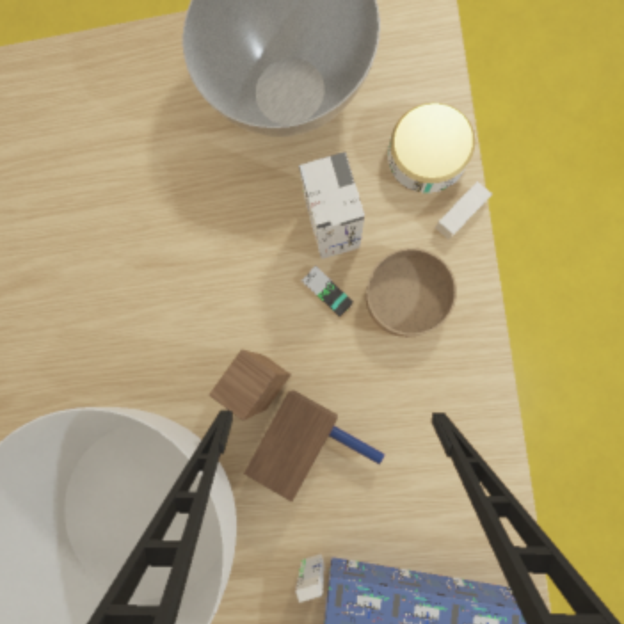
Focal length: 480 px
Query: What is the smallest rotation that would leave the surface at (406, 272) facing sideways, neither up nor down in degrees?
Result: 90
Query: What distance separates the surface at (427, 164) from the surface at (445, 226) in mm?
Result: 65
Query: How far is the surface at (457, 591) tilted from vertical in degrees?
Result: 1
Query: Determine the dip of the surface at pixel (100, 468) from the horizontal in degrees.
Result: 0
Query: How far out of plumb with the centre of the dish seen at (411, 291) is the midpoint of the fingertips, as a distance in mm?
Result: 123
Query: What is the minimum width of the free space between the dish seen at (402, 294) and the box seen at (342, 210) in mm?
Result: 29
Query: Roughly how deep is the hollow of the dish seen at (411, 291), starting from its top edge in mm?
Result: 27
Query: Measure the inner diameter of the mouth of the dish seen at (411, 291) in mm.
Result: 84
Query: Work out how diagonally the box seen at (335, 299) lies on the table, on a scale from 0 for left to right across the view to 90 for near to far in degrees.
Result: 44
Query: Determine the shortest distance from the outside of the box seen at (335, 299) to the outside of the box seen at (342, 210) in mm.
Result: 11
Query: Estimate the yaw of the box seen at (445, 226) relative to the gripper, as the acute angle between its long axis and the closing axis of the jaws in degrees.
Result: 46
